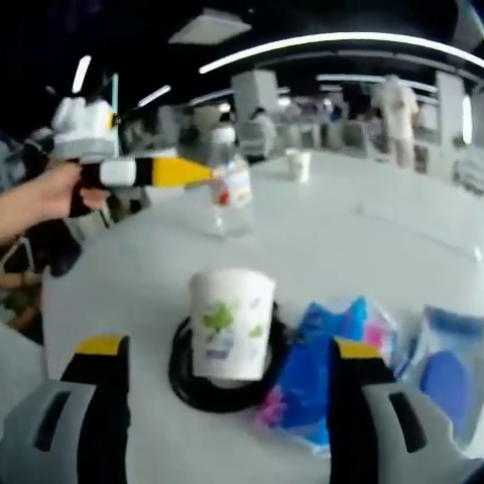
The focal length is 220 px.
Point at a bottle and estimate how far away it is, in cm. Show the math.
Pixel: (230, 186)
Opposite edges: (209, 183), (250, 180)
Size in the image = sqrt((250 - 209)^2 + (183 - 180)^2) = 41 px
Actual size: about 5.9 cm
Depth = focal length * actual size / size in the image = 220 * 5.9 / 41 = 31.7 cm
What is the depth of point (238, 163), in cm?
28.4
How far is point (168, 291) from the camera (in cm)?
27.4
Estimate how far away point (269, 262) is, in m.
0.291
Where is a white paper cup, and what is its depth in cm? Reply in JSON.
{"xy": [297, 158], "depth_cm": 52.2}
